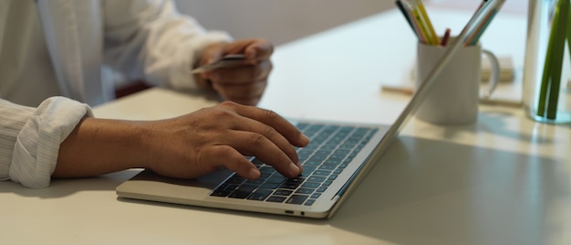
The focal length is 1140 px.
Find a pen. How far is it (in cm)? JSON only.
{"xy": [482, 27], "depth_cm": 133.1}
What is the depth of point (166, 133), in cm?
116.4
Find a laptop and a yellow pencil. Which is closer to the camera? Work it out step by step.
Laptop: pixel (302, 192), depth ~ 111.1 cm
Yellow pencil: pixel (422, 26), depth ~ 135.6 cm
Depths: 111.1 < 135.6
Closer: laptop
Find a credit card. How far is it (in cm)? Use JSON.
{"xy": [222, 63], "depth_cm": 144.3}
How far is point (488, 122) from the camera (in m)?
1.380
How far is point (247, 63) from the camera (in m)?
1.454
